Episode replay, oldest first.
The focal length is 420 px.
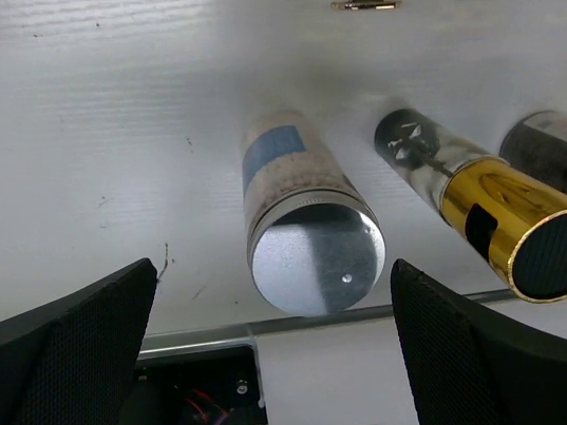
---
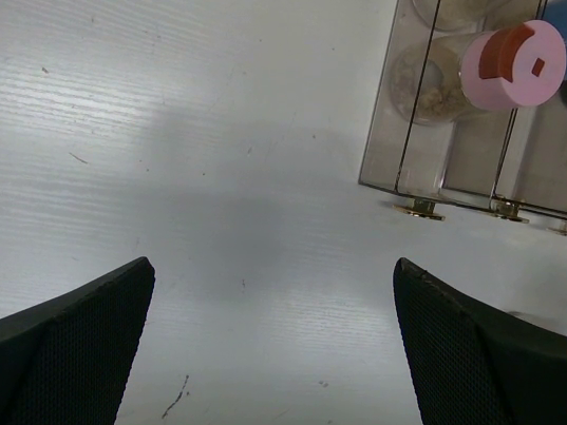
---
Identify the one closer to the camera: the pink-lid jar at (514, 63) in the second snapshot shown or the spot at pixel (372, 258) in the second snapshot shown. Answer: The pink-lid jar at (514, 63) in the second snapshot shown.
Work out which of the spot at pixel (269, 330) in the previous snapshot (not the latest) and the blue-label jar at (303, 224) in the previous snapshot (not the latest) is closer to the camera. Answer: The blue-label jar at (303, 224) in the previous snapshot (not the latest).
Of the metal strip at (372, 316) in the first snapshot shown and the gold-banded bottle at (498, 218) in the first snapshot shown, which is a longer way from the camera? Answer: The metal strip.
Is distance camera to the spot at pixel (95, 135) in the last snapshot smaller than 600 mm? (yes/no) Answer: Yes.
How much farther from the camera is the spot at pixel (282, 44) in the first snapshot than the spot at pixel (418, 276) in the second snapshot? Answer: 153 mm.
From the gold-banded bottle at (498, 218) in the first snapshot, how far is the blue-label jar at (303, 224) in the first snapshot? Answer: About 79 mm.
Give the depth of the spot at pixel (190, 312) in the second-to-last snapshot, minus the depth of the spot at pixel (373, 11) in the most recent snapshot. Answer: 48 mm.
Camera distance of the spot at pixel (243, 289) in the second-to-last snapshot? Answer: About 356 mm.
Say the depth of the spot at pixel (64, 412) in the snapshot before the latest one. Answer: About 89 mm.
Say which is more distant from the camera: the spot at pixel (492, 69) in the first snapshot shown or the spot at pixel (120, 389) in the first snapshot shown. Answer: The spot at pixel (492, 69) in the first snapshot shown.
